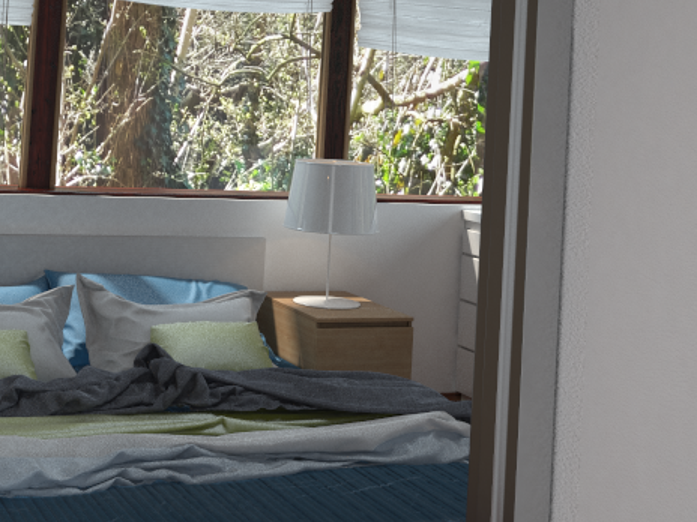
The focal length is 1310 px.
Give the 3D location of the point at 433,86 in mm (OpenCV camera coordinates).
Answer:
(405, -820, 6214)

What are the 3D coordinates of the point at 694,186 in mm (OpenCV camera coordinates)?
(340, -76, 1337)

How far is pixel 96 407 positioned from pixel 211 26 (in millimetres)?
2108

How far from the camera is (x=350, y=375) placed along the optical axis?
183 inches

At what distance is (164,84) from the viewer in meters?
5.61

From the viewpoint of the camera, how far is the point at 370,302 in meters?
5.72

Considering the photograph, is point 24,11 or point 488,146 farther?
point 24,11

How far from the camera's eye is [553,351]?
5.05ft

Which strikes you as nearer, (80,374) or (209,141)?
(80,374)

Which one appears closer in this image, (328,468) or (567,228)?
(567,228)

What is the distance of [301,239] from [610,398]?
14.5ft

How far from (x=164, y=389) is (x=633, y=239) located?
299cm

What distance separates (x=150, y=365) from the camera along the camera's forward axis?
4.34 meters

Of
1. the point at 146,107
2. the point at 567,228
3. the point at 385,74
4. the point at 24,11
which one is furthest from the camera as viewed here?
the point at 385,74

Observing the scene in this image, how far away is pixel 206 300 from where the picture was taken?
207 inches

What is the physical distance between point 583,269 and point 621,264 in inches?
2.5

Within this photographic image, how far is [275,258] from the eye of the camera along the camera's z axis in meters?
5.82

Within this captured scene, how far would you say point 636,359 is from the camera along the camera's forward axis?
143 centimetres

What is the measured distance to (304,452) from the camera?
4058mm

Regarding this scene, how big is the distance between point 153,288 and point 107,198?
0.42 metres

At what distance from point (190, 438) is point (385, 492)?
1.94ft

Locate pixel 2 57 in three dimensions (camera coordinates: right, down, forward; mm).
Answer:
(-1425, -820, 5273)

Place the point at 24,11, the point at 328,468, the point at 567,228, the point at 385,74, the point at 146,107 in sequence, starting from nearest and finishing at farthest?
1. the point at 567,228
2. the point at 328,468
3. the point at 24,11
4. the point at 146,107
5. the point at 385,74
